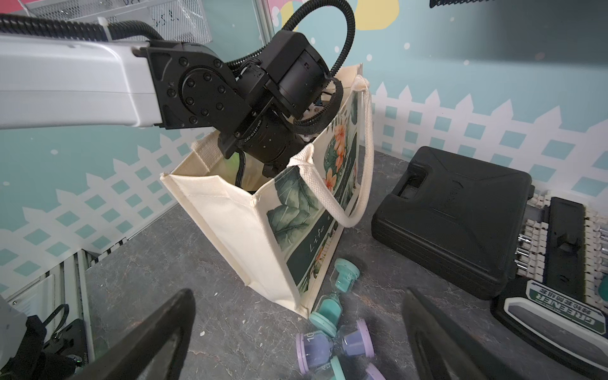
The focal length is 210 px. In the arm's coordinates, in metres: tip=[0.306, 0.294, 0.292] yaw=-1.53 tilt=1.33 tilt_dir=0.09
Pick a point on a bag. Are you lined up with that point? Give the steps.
Bag: at (230, 226)
Going straight down, the gripper lands: below the picture
Offset right in the picture ≈ -0.102 m
Offset up in the picture ≈ 0.123 m
Picture right, in the arm's axes = (cos(yaw), sin(yaw)) = (cos(-1.53), sin(-1.53)) = (0.041, -0.999)
Picture up, in the arm's axes = (-sin(yaw), cos(yaw)) = (0.999, 0.041)
Move = offset right · picture right + offset up · picture up = -0.102 · (0.041, -0.999) + 0.123 · (0.999, 0.041) = (0.119, 0.107) m
Goal = tip + move = (0.306, 0.294) + (0.119, 0.107) = (0.425, 0.401) m
Length of the move = √(0.119² + 0.107²) = 0.160 m
Lined up (within 0.02 m)? 0.160 ≥ 0.02, so no
